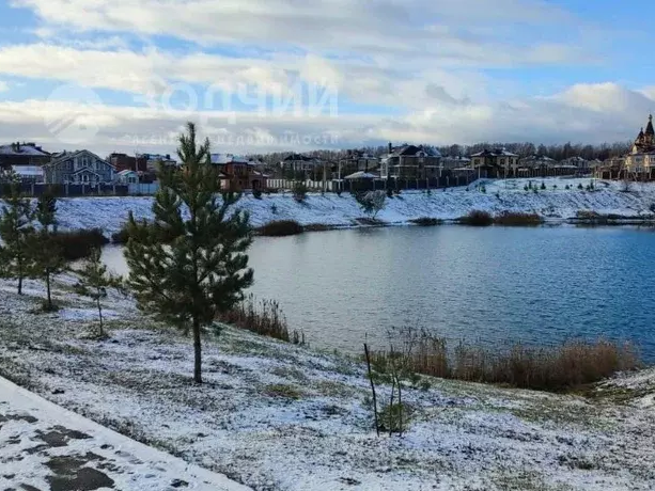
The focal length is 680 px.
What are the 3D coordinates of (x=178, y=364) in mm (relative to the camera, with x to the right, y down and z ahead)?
(-2875, 2322, 13501)

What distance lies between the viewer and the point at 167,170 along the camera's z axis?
12.4m

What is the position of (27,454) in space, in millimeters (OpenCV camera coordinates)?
(-3267, 2284, 7705)

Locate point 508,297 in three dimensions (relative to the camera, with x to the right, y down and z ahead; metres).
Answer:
(7.94, 2.28, 29.33)

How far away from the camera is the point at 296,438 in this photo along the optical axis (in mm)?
9067

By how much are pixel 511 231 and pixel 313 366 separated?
59.0 meters

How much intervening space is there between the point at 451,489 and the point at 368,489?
94cm

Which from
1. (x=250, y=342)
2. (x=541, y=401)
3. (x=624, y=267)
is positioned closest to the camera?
(x=541, y=401)

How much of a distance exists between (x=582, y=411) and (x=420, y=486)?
23.9 feet

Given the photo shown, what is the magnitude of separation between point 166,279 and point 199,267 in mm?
595

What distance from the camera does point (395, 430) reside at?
32.3 feet

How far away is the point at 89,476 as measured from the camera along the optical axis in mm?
7206

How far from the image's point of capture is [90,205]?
6430 centimetres

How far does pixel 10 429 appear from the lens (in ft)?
27.6

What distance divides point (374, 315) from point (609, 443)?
1577 cm

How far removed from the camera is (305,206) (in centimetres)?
7976

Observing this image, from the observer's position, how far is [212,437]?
28.8ft

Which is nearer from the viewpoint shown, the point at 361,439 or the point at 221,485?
the point at 221,485

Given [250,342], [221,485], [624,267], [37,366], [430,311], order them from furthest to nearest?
1. [624,267]
2. [430,311]
3. [250,342]
4. [37,366]
5. [221,485]

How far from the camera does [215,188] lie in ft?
40.0

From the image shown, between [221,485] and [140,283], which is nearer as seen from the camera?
[221,485]

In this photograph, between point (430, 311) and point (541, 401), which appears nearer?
point (541, 401)

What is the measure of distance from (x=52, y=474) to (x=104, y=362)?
5960 mm
